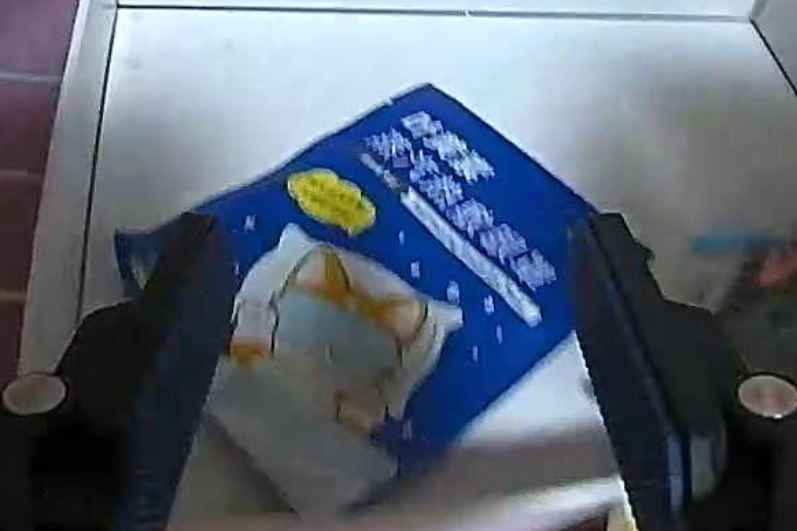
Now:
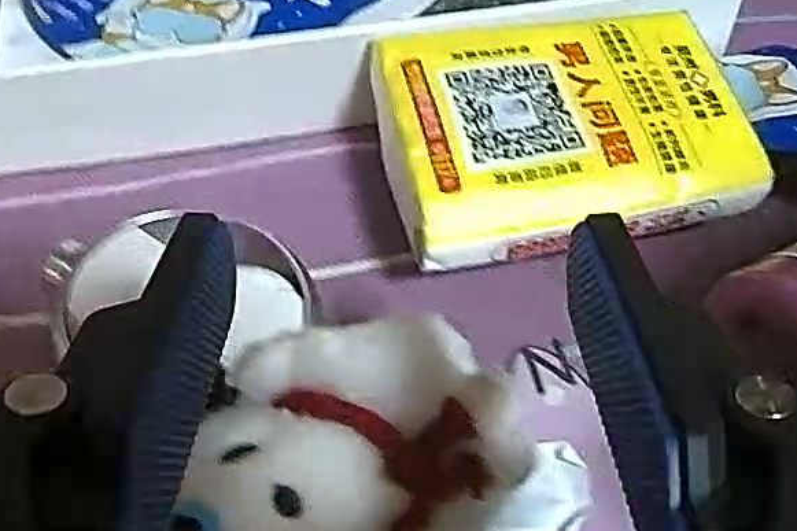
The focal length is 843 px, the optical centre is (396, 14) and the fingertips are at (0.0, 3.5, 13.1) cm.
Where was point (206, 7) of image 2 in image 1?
[375, 308]
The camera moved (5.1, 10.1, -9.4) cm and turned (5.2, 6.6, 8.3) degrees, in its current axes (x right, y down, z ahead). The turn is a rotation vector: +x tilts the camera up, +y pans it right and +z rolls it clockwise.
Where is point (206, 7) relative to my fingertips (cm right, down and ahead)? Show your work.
Same point in image 1: (375, 308)
Lens distortion: small
Without the rotation = (375, 308) rotated by (-5.2, -6.6, -8.3) degrees = (325, 406)
Shift in y = 406 - 7 = 399 px
Pixels from centre = 406 - 14 = 392 px
Depth = (focal length · move down - pixels from centre · move ahead) / shift = (843 · 10.1 - 392 · (-9.4)) / 399 = (8514.3 - (-3684.8)) / 399 = 12199.1 / 399 = 30.6 cm
Right of the camera = (x - centre x) · depth / focal length = (206 - 396) · 30.6 / 843 = -6.9 cm
Down from the camera = (y - centre y) · depth / focal length = (7 - 14) · 30.6 / 843 = -0.3 cm
From the fingertips = (right, down, depth) - fingertips = (-6.9, -0.3, 30.6) - (0.0, 3.5, 13.1) = (-6.9, -3.8, 17.5) cm
Between the fingers? no
